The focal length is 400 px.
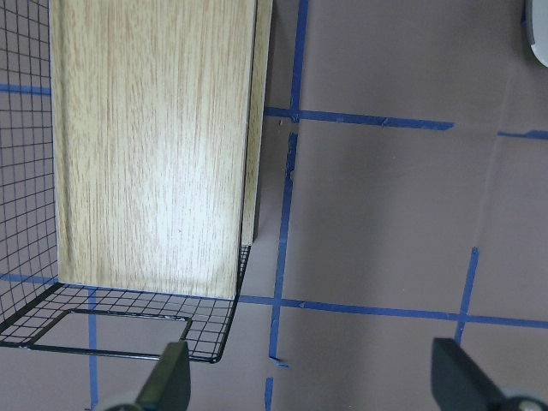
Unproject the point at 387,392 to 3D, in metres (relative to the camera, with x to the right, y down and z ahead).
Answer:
(0.151, 0.253, 0.540)

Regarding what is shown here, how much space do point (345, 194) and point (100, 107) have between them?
0.286m

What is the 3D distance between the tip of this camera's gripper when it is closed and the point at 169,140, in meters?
0.215

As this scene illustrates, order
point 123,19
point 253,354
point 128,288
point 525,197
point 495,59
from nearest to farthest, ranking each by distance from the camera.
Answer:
point 123,19 → point 128,288 → point 495,59 → point 525,197 → point 253,354

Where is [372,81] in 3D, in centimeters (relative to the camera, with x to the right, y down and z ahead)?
(11.0, -14.3, 45.2)

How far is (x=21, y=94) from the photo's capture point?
1.515 ft

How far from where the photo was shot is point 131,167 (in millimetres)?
319

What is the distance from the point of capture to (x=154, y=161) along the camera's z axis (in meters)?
0.318

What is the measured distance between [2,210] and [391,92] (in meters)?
0.494

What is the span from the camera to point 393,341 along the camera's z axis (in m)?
0.523

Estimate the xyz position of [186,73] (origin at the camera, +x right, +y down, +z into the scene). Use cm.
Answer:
(-6.9, -10.3, 30.6)

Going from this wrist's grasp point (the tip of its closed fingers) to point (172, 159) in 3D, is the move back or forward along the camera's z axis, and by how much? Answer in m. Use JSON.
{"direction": "forward", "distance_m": 0.162}

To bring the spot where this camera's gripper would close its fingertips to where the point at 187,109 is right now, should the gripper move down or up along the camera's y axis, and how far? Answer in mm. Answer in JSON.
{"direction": "up", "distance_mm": 135}

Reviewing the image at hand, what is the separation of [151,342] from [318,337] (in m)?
0.222

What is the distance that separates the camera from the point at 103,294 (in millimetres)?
512

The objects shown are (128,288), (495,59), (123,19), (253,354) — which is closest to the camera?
(123,19)

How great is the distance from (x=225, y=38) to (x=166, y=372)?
26.4cm

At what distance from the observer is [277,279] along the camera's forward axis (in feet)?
1.662

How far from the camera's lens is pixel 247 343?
1.730ft

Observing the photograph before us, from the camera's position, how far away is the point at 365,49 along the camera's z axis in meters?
0.444

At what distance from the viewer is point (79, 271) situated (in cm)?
37.3

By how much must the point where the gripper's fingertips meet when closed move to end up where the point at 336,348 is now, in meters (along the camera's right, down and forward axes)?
(0.067, 0.129, 0.366)

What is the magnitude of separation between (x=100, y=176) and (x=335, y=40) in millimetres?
289

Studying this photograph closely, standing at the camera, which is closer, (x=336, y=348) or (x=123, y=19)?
(x=123, y=19)

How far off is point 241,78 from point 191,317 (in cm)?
30.6

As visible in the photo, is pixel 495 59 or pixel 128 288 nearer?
pixel 128 288

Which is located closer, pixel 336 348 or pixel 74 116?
pixel 74 116
